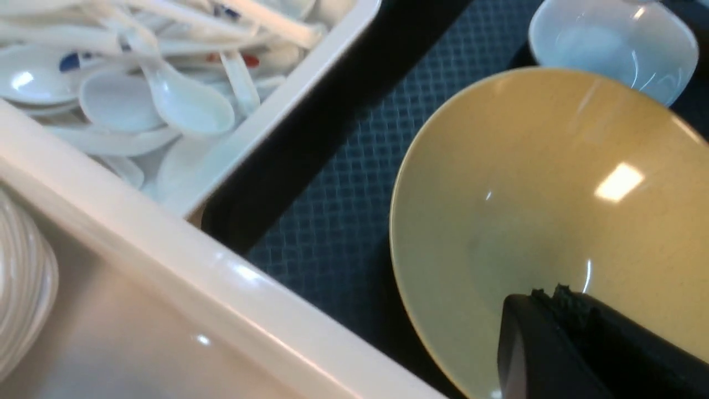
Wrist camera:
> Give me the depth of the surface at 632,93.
13in
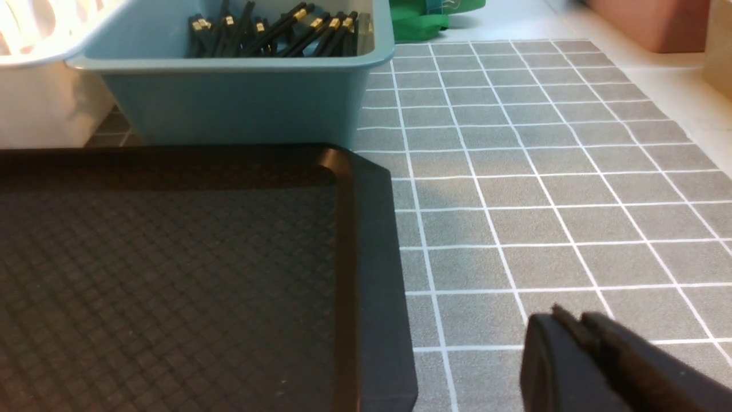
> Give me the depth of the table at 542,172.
15in
